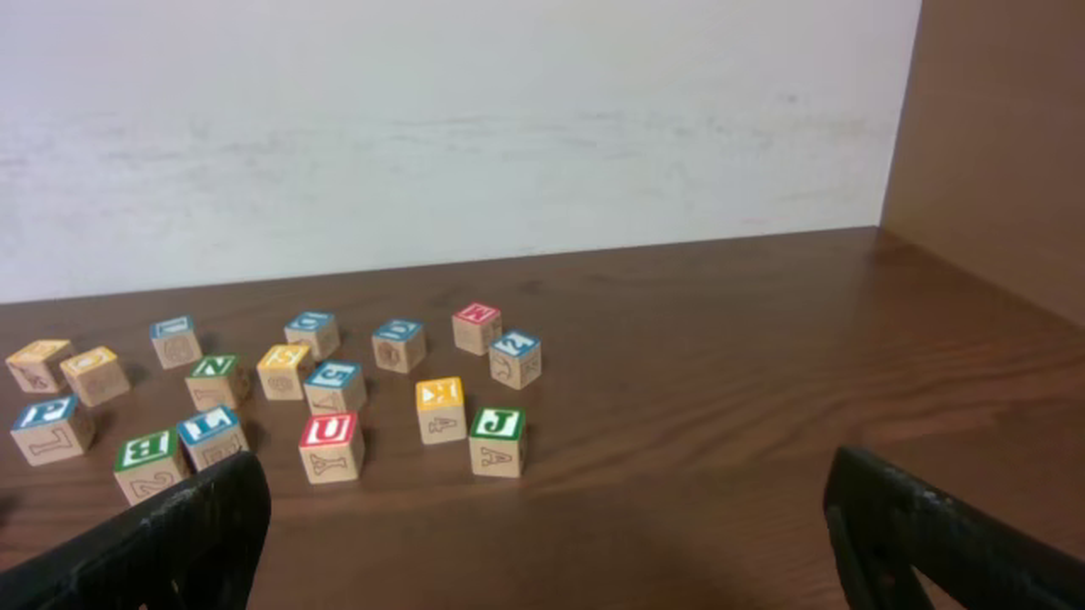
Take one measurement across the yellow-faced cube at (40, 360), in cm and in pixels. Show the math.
Physical size ≈ 4.0 cm
Edges: (40, 341), (40, 392)
Apparent size = 392 - 341 = 51 px
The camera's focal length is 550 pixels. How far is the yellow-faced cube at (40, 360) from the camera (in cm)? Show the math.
Depth = focal length * physical size / apparent size = 550 * 4.0 / 51 = 43.1 cm
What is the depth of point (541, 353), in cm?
45.6
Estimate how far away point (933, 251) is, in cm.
60.0
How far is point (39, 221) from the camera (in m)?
0.536
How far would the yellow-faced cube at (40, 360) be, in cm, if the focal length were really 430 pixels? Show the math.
Depth = focal length * physical size / apparent size = 430 * 4.0 / 51 = 33.7 cm
